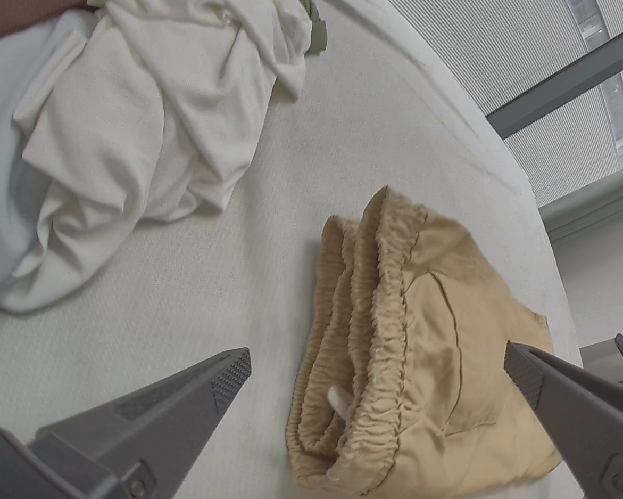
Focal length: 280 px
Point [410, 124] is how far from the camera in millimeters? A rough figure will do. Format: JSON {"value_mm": 339}
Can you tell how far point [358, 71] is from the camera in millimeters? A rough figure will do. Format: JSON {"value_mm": 300}
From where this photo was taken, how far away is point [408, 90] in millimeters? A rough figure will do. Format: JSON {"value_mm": 386}
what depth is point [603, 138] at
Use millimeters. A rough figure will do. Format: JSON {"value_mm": 878}
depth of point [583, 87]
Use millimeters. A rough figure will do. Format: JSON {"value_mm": 700}
